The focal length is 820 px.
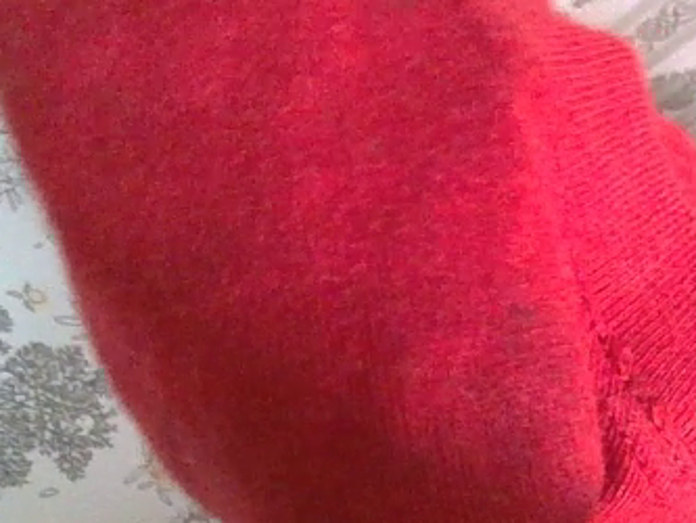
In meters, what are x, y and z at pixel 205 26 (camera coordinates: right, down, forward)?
(-0.015, -0.025, 0.090)

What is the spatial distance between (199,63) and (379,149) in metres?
0.022

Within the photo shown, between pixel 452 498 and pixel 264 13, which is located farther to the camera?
pixel 264 13

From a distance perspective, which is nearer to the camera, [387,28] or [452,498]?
[452,498]

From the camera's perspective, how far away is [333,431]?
7.5 cm

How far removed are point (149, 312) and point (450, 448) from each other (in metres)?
0.035

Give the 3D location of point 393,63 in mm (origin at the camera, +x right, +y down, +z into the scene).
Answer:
(5, -21, 88)

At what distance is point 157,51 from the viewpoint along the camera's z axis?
9.0cm

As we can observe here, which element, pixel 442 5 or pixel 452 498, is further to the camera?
pixel 442 5

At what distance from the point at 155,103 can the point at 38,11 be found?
0.018 metres

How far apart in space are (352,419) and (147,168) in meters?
0.034

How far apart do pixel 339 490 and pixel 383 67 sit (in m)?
0.044

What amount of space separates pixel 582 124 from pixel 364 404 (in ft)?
0.139

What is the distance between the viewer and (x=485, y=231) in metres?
0.079

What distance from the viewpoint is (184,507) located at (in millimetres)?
315

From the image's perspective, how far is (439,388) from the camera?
7.3 centimetres

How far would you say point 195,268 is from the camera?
0.083 m

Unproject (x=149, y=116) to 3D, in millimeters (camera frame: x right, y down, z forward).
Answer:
(-20, -15, 88)

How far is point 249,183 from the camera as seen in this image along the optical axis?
8.4 centimetres

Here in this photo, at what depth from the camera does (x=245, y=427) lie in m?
0.080

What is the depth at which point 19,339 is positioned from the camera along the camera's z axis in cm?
31.0
